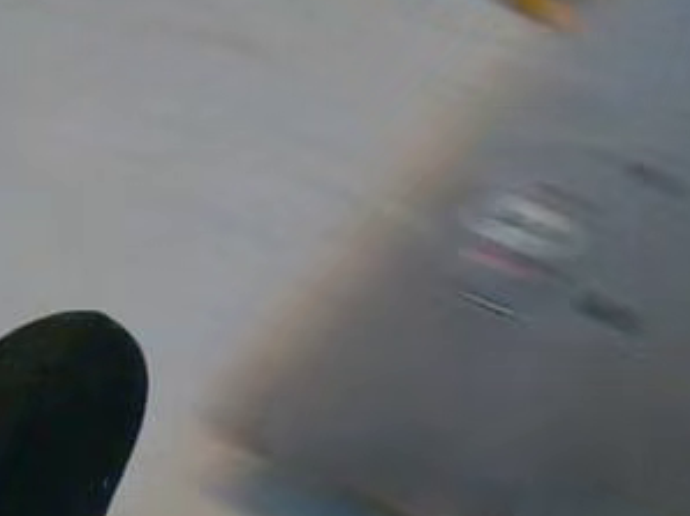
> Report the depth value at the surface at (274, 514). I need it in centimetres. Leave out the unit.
33.6
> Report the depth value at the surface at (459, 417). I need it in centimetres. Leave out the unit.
27.0
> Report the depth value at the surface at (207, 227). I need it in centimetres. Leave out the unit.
47.6
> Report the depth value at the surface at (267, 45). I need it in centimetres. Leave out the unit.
64.4
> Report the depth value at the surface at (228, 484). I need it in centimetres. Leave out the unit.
34.5
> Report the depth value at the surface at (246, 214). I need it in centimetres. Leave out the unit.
48.8
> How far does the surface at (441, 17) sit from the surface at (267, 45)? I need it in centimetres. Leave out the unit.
13.5
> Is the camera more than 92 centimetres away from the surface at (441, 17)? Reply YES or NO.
NO
